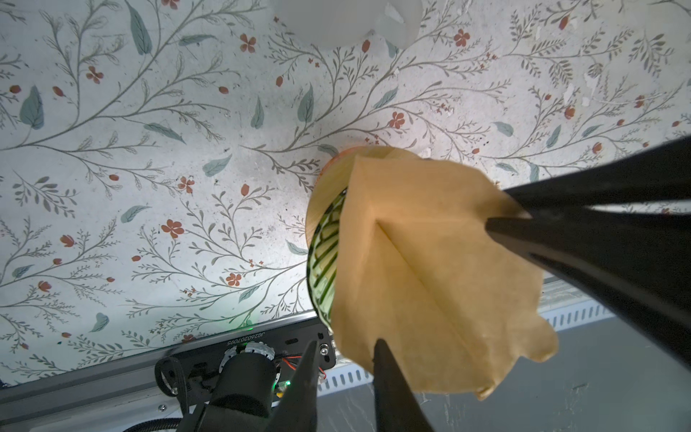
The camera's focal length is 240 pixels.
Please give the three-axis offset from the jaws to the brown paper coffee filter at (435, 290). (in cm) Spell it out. Right by five centimetres; up by zero centimetres; forward by three centimetres
